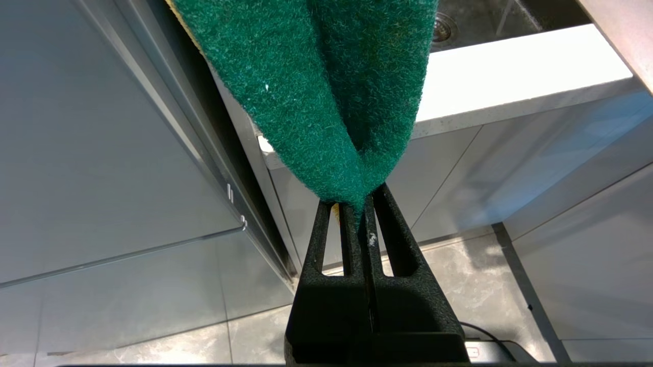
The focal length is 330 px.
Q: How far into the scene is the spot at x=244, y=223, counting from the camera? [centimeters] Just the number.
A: 41.5
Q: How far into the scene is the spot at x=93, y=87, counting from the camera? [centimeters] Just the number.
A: 19.1
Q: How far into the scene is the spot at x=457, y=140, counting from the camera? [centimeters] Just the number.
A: 50.5
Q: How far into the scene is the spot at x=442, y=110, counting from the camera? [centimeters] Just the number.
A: 41.2
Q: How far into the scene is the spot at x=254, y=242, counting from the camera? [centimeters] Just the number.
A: 48.0
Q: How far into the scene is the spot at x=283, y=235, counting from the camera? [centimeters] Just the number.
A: 66.1
